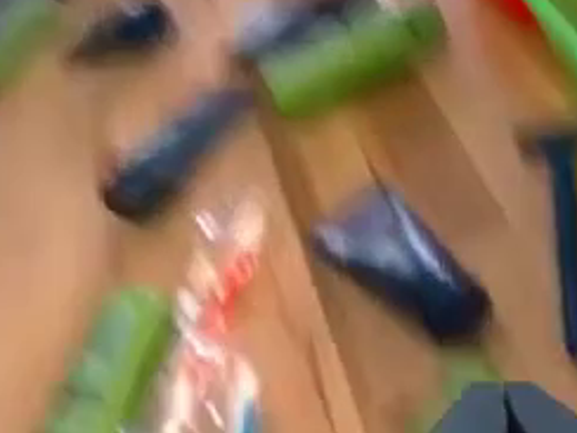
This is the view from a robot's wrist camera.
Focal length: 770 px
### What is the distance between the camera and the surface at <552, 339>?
0.259 m

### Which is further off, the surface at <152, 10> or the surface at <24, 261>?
the surface at <152, 10>

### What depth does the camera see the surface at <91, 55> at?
0.560 m

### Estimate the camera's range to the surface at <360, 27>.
0.396 m

